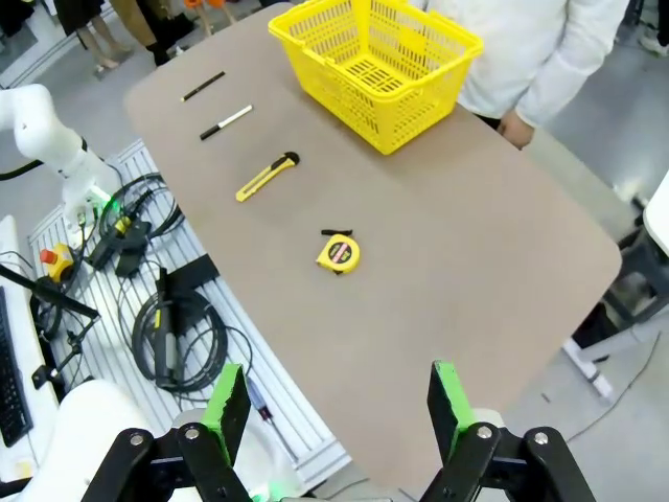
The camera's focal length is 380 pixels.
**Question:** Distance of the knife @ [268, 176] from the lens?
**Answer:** 71.8 cm

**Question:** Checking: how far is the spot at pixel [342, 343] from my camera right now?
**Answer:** 58.5 cm

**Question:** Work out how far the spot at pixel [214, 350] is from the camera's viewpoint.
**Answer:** 75.1 cm

